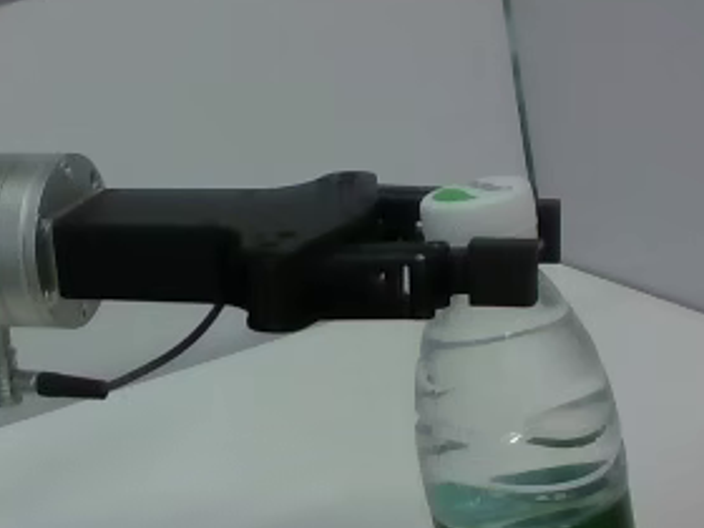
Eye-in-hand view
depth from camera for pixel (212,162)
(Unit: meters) 0.885 m
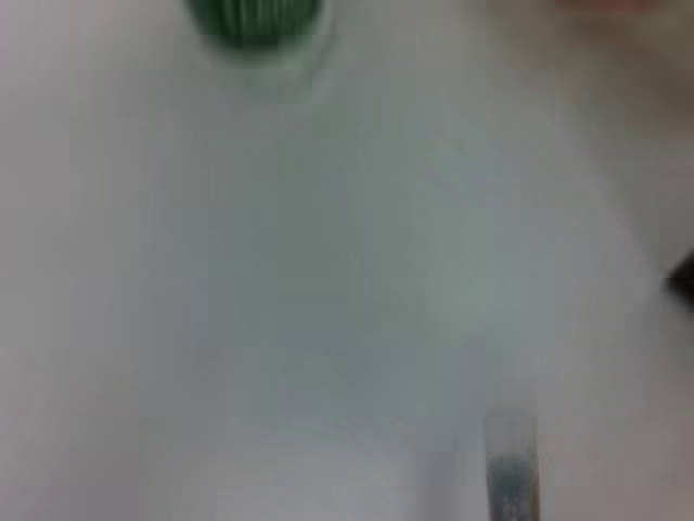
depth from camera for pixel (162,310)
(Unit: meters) 0.283 m
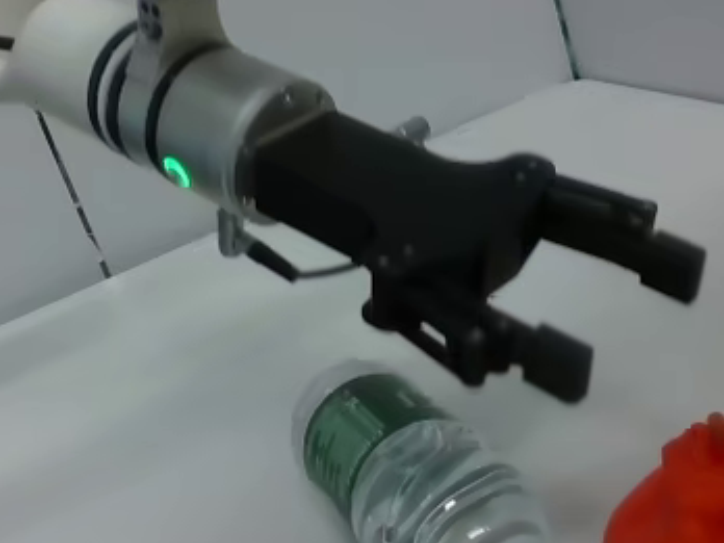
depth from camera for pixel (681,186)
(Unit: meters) 0.754 m
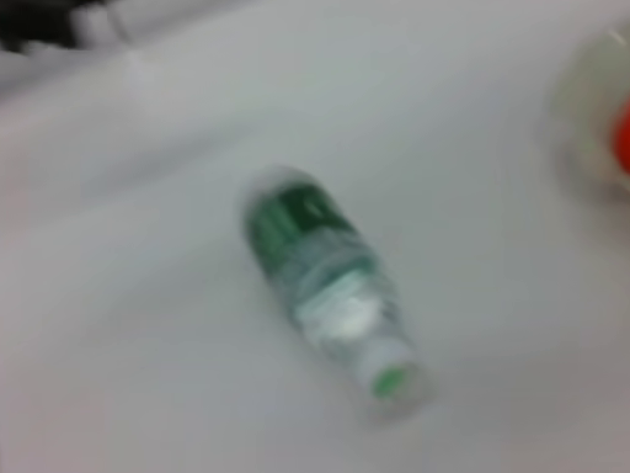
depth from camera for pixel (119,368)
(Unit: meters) 0.453 m
